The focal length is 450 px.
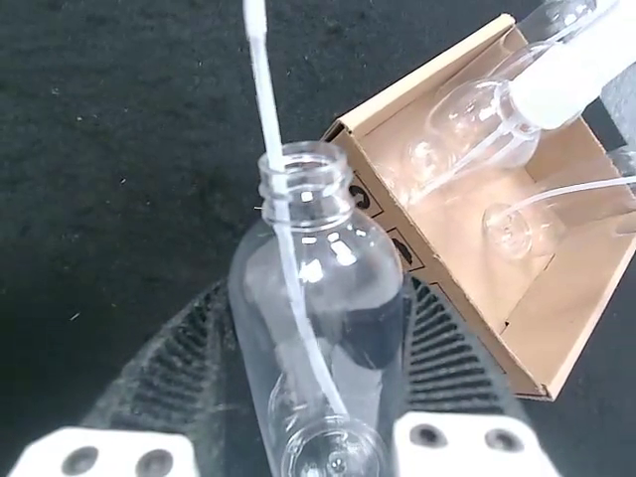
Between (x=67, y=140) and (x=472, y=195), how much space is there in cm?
23.3

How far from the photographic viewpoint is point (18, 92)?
7.80 inches

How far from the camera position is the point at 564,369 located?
210mm

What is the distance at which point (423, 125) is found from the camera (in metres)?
0.289

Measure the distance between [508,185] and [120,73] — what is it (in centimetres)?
25.0

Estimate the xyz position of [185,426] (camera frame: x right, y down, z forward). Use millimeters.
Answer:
(-24, 37, 86)

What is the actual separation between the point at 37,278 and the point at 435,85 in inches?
9.57

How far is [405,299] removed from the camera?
11.7 centimetres

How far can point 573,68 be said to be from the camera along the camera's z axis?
15.5cm

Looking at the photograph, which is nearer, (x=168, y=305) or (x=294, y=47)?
(x=168, y=305)

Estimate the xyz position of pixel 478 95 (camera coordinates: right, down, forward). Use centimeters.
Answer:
(6.8, -5.7, 18.7)

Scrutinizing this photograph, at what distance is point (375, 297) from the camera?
11.0 cm

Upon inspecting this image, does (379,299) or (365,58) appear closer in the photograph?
(379,299)

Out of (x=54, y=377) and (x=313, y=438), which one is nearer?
(x=313, y=438)

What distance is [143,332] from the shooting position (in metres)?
0.191

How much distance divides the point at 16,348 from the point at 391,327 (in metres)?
0.146

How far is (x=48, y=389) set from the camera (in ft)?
0.564
